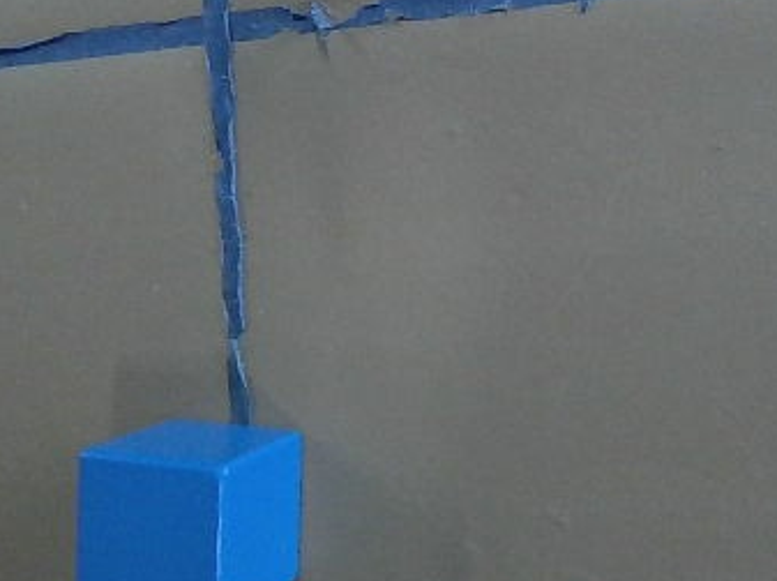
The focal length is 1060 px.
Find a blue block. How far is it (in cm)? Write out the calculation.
Location: (187, 503)
Endpoints: (79, 521), (298, 527)
Apparent span = sqrt((298 - 79)^2 + (527 - 521)^2) = 219 px
Physical span: about 6.6 cm
Distance from the camera = focal length * physical span / apparent span = 1060 * 6.6 / 219 = 31.9 cm
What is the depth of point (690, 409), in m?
0.32
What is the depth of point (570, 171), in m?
0.33
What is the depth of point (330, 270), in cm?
34.9
